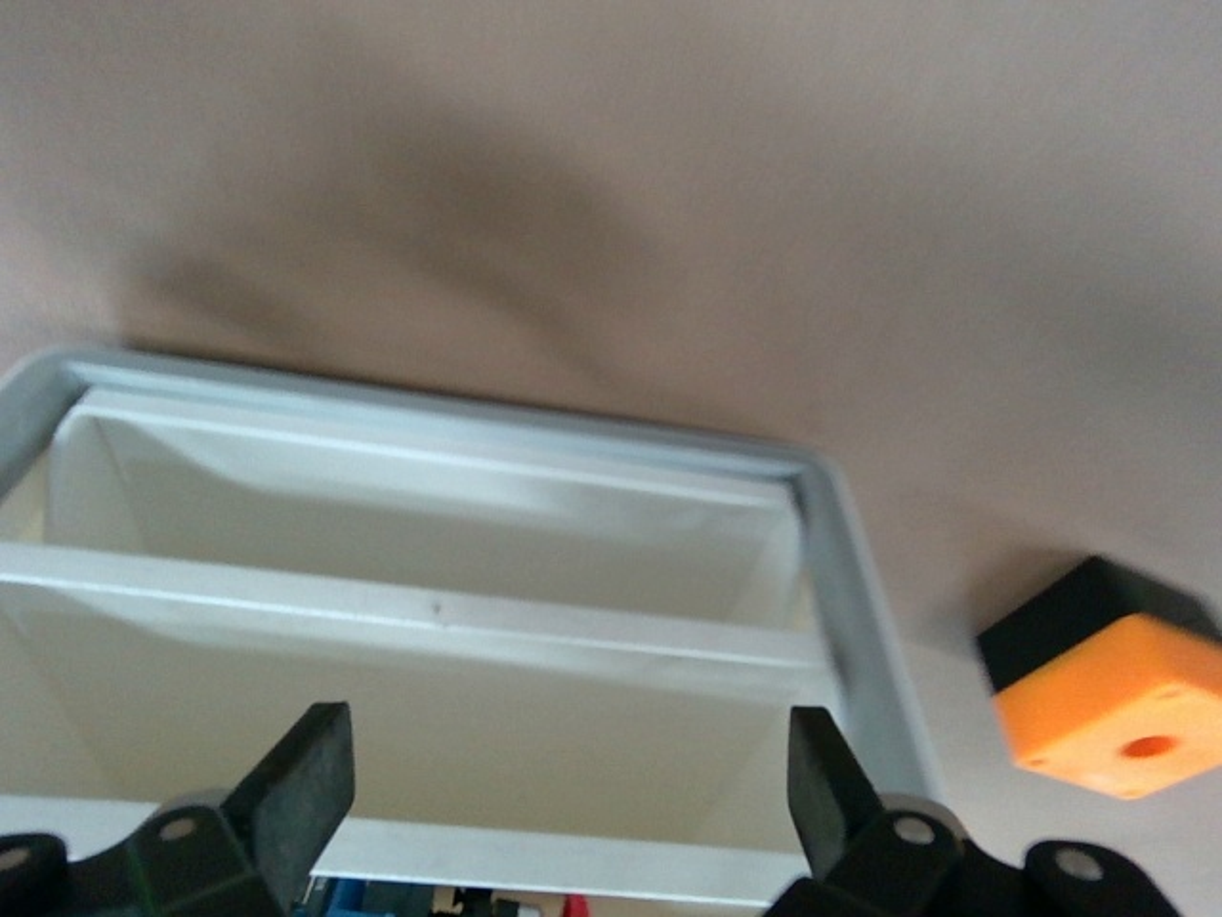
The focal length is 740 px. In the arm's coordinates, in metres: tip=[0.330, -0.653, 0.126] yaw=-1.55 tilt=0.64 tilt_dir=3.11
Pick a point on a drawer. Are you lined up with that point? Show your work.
Drawer: pixel (480, 849)
Spot straight below the gripper: (599, 383)
Offset right in the image ~ -0.021 m
Offset up in the image ~ -0.022 m
Image right, in the arm's axes = (cos(yaw), sin(yaw)) = (cos(-1.55), sin(-1.55)) = (0.021, -1.000)
Image up, in the arm's axes = (-sin(yaw), cos(yaw)) = (1.000, 0.021)
Move = offset right * image right + offset up * image up = -0.021 * (0.021, -1.000) + (-0.022) * (1.000, 0.021) = (-0.022, 0.021) m
Target = tip + move = (0.330, -0.653) + (-0.022, 0.021) = (0.308, -0.632) m
Distance to move = sqrt((-0.022)**2 + 0.021**2) = 0.030 m
Lined up (within 0.02 m)? 0.030 >= 0.02, so no
